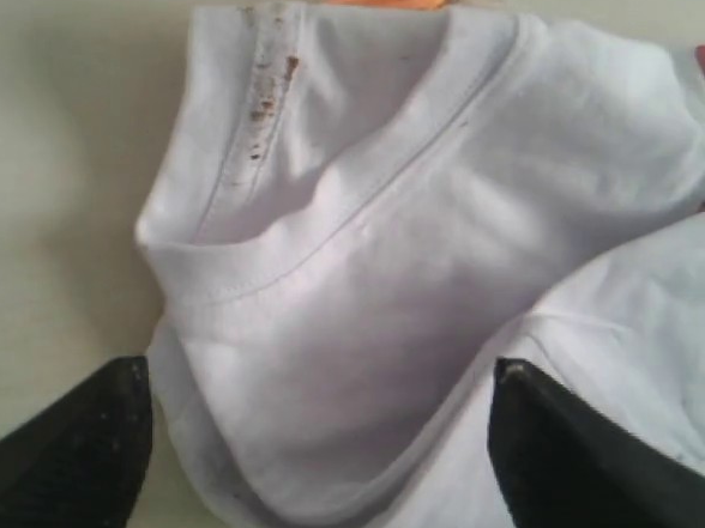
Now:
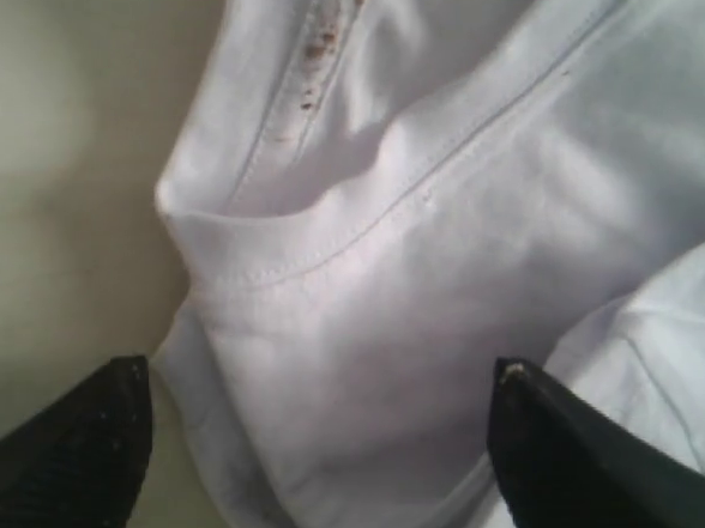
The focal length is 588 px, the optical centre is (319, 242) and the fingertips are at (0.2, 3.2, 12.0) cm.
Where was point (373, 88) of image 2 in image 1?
[309, 141]
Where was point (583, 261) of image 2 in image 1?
[498, 276]
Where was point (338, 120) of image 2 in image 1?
[283, 166]
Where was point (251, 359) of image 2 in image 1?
[216, 363]
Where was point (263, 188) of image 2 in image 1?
[223, 223]
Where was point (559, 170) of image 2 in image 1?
[471, 202]
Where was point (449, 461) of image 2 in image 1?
[386, 445]
